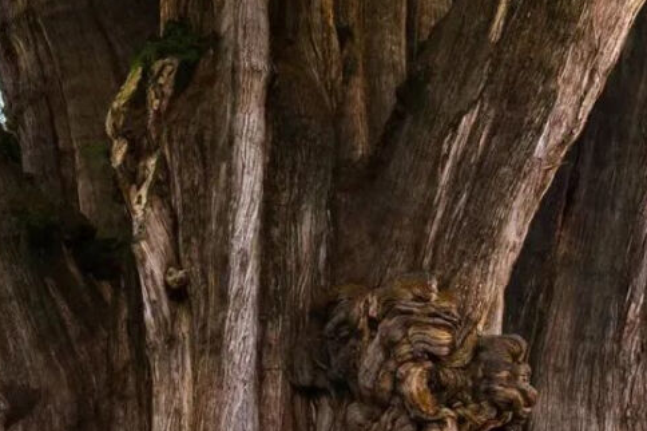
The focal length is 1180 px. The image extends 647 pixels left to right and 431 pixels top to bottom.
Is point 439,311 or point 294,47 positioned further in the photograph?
point 294,47

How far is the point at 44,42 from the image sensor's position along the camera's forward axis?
901 cm

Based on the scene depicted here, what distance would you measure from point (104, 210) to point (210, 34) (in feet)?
5.91

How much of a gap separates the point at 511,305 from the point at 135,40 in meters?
3.50

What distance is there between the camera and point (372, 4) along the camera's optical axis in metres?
8.68

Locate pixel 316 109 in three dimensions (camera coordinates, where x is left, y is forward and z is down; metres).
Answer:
(0.05, 7.87, -0.71)

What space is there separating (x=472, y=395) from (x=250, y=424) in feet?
4.41

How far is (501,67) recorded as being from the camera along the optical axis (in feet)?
23.1

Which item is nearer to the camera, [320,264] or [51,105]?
[320,264]

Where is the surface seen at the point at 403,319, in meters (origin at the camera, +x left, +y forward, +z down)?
(-0.45, 6.74, 0.59)

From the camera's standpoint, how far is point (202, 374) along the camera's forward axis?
7.08 metres

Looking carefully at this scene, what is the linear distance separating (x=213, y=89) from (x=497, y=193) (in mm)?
1904

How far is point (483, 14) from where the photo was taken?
7267mm

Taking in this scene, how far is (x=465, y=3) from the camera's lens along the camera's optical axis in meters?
7.49

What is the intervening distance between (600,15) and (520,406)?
2270mm

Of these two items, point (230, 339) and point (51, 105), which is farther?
point (51, 105)

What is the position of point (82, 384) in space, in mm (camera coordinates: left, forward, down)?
(1675, 8145, 1173)

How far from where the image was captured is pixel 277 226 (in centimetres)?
754

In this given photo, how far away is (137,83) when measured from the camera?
7.26 m

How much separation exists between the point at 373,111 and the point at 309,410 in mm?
2204

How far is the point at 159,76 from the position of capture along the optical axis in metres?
7.25
